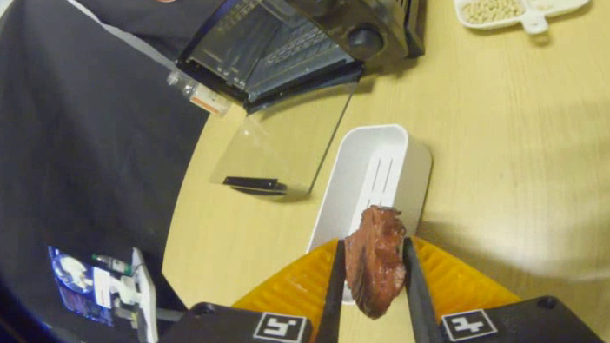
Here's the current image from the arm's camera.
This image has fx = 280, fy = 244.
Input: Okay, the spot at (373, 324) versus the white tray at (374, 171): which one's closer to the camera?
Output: The spot at (373, 324).
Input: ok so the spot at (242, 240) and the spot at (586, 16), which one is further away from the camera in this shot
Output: The spot at (242, 240).
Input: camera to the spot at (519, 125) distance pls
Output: 16.8 cm.
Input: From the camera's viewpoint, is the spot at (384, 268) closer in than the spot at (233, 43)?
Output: Yes.
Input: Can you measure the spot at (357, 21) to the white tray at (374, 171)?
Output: 16.5 cm.
